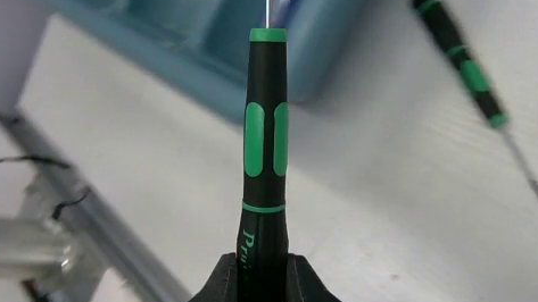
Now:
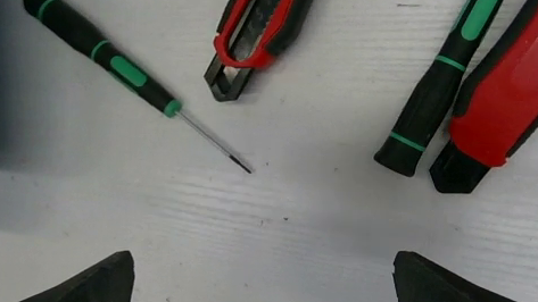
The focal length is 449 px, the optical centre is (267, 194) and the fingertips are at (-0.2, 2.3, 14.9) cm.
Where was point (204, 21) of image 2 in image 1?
out of view
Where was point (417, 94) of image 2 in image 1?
out of view
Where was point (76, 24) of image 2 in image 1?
[446, 25]
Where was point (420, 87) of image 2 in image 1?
out of view
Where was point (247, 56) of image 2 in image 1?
out of view
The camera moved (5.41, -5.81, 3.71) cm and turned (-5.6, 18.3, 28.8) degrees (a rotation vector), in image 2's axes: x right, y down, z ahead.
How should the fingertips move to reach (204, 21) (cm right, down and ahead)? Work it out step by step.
In image 1: out of view, so can't triangulate
Depth ≈ 21.4 cm
Right of the camera ≈ -3.0 cm
Down from the camera ≈ -8.4 cm
Offset = (right, down, depth) - fingertips = (-3.0, -8.4, 21.4) - (-0.2, 2.3, 14.9) = (-2.8, -10.7, 6.5) cm
Is that point where the fingertips would close? no
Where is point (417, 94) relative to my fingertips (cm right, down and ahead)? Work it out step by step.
In image 1: out of view, so can't triangulate
Depth ≈ 17.9 cm
Right of the camera = (x - centre x) · depth / focal length = (417 - 267) · 17.9 / 449 = 6.0 cm
Down from the camera = (y - centre y) · depth / focal length = (94 - 194) · 17.9 / 449 = -4.0 cm
Offset = (right, down, depth) - fingertips = (6.0, -4.0, 17.9) - (-0.2, 2.3, 14.9) = (6.2, -6.3, 3.0) cm
Is that point where the fingertips would close? no
